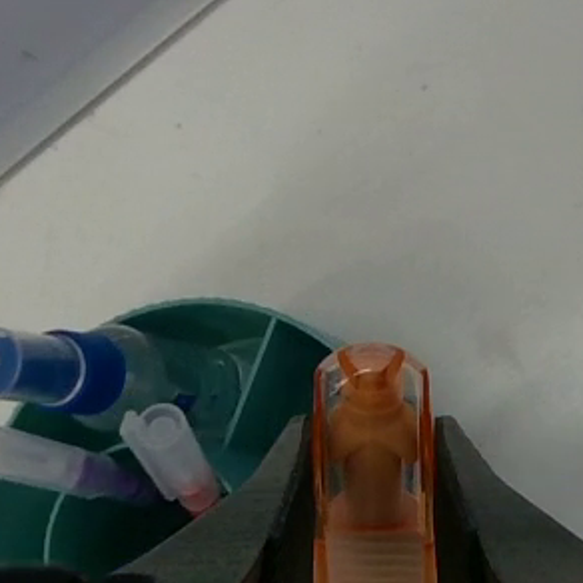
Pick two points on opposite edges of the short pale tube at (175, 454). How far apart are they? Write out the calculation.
Actual size ~ 1.4 cm
Opposite edges: (148, 474), (196, 441)
Size in the image = sqrt((196 - 148)**2 + (474 - 441)**2) = 58 px
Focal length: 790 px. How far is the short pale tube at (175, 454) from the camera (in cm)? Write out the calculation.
Distance = focal length * actual size / size in the image = 790 * 1.4 / 58 = 19.1 cm
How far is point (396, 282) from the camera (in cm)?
32.9
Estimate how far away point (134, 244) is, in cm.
35.8
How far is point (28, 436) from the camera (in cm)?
19.6
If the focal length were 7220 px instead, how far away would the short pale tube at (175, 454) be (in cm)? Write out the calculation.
Distance = focal length * actual size / size in the image = 7220 * 1.4 / 58 = 174.3 cm
